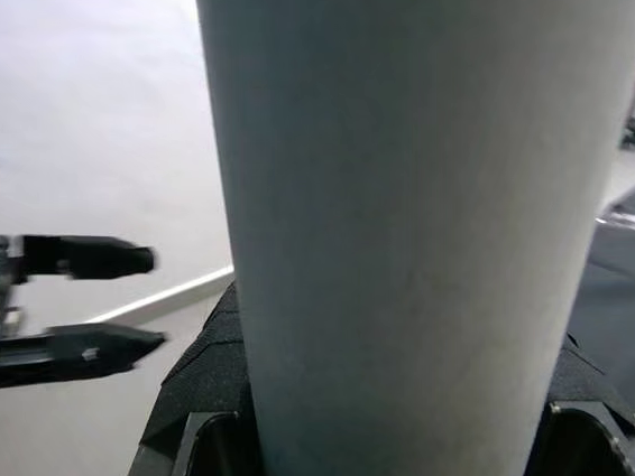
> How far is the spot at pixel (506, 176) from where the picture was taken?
4.3cm
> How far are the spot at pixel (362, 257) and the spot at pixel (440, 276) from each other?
0.8cm
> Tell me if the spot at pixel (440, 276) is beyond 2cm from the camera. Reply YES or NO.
YES
